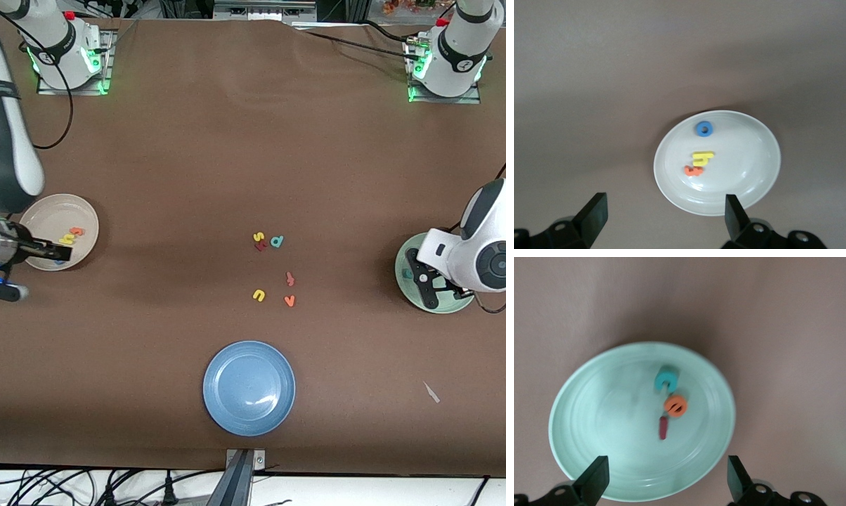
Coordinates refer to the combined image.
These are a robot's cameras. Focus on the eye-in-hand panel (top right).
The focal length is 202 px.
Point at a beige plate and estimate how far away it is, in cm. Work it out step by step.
Position in the image: (750, 174)
Opposite edges: (656, 180), (778, 144)
Size in pixels = sqrt((778 - 656)^2 + (180 - 144)^2) = 127 px
True size: about 19.8 cm
Depth = focal length * true size / size in pixels = 202 * 19.8 / 127 = 31.5 cm
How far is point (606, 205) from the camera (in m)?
0.150
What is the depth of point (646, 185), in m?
0.361
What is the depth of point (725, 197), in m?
0.360
